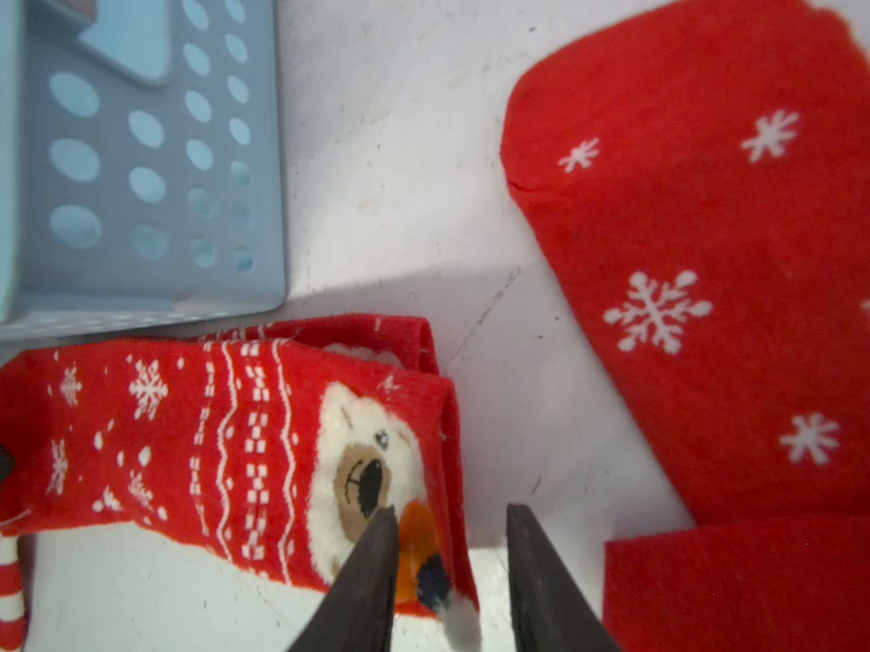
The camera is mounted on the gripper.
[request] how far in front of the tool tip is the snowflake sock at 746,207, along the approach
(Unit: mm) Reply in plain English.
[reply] In the pointing direction, the distance still to close between the jaws and the snowflake sock at 746,207 is 33 mm.
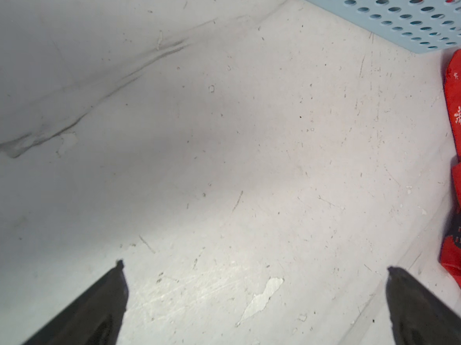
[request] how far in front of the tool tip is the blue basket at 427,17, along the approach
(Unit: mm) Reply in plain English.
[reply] In the pointing direction, the distance still to close between the jaws and the blue basket at 427,17 is 147 mm.
